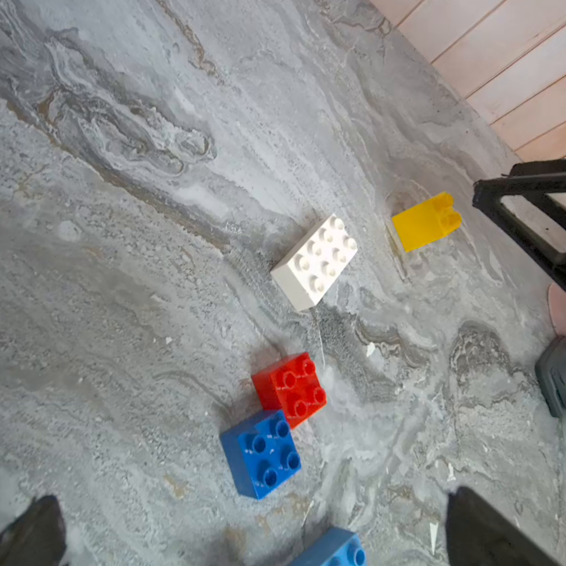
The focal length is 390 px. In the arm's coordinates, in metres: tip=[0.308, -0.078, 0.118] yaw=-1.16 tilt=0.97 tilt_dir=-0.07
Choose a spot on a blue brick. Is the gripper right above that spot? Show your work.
Blue brick: pixel (259, 453)
Going straight down, the gripper lands at: (127, 475)
Gap right in the picture ≈ 0.056 m
Gap up in the picture ≈ 0.008 m
Picture right, in the arm's axes = (cos(yaw), sin(yaw)) = (cos(-1.16), sin(-1.16)) = (0.399, -0.917)
Picture up, in the arm's axes = (-sin(yaw), cos(yaw)) = (0.917, 0.399)
Move = gap right × picture right + gap up × picture up = 0.056 × (0.399, -0.917) + 0.008 × (0.917, 0.399) = (0.030, -0.048) m
New position = tip + move = (0.308, -0.078) + (0.030, -0.048) = (0.338, -0.126) m
Length of the move = √(0.030² + (-0.048)²) = 0.057 m
Lined up (within 0.02 m)? 0.057 ≥ 0.02, so no
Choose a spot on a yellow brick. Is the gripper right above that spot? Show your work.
Yellow brick: pixel (425, 224)
Going straight down, the gripper lands at: (127, 475)
Gap right in the picture ≈ 0.213 m
Gap up in the picture ≈ 0.168 m
Picture right, in the arm's axes = (cos(yaw), sin(yaw)) = (cos(-1.16), sin(-1.16)) = (0.399, -0.917)
Picture up, in the arm's axes = (-sin(yaw), cos(yaw)) = (0.917, 0.399)
Move = gap right × picture right + gap up × picture up = 0.213 × (0.399, -0.917) + 0.168 × (0.917, 0.399) = (0.239, -0.128) m
New position = tip + move = (0.308, -0.078) + (0.239, -0.128) = (0.547, -0.206) m
Length of the move = √(0.239² + (-0.128)²) = 0.271 m
Lined up (within 0.02 m)? 0.271 ≥ 0.02, so no
